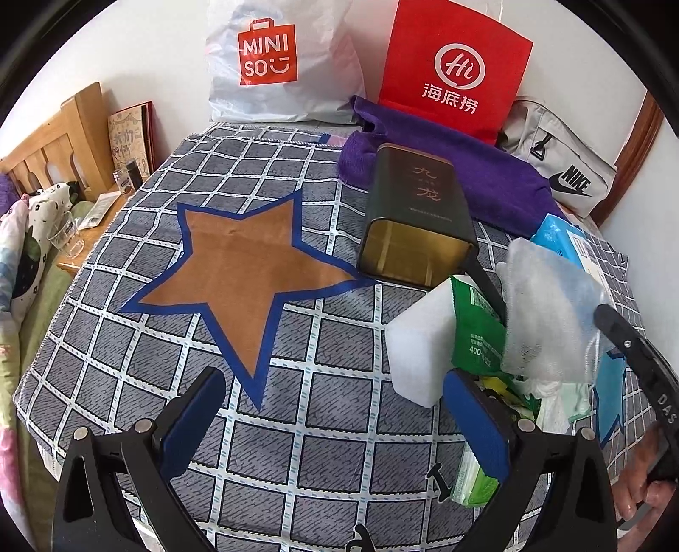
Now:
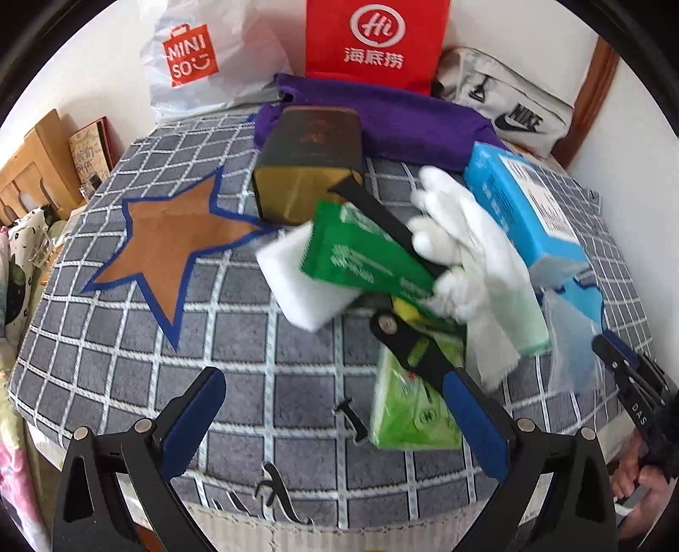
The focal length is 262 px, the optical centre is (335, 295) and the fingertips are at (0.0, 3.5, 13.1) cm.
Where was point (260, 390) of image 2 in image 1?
[359, 457]
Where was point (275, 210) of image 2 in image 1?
[370, 260]
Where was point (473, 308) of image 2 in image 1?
[550, 388]
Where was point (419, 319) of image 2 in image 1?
[506, 395]
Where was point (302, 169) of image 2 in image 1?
[423, 230]
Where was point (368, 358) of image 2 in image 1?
[457, 427]
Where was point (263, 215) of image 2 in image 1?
[360, 264]
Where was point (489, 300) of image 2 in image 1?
[561, 382]
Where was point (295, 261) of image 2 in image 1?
[443, 349]
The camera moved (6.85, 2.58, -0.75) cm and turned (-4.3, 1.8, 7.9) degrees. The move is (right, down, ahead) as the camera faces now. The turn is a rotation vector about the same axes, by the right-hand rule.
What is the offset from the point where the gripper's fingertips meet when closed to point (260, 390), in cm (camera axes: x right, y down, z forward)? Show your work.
Same point in image 1: (359, 457)
Lens distortion: too large to triangulate
Depth ≈ 14.8 cm
Right of the camera ≈ -4.6 cm
Down from the camera ≈ 5.8 cm
Offset = (right, down, depth) − fingertips = (-4.6, 5.8, 14.8) − (0.0, 3.5, 13.1) = (-4.6, 2.3, 1.7) cm
If I closed now, would that point be between the fingertips? no
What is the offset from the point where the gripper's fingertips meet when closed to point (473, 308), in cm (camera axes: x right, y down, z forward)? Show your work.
Same point in image 1: (550, 388)
Lens distortion: too large to triangulate
Depth ≈ 14.1 cm
Right of the camera ≈ 8.3 cm
Down from the camera ≈ 0.8 cm
Offset = (right, down, depth) − fingertips = (8.3, 0.8, 14.1) − (0.0, 3.5, 13.1) = (8.3, -2.7, 1.0) cm
If I closed now, would that point be between the fingertips? no
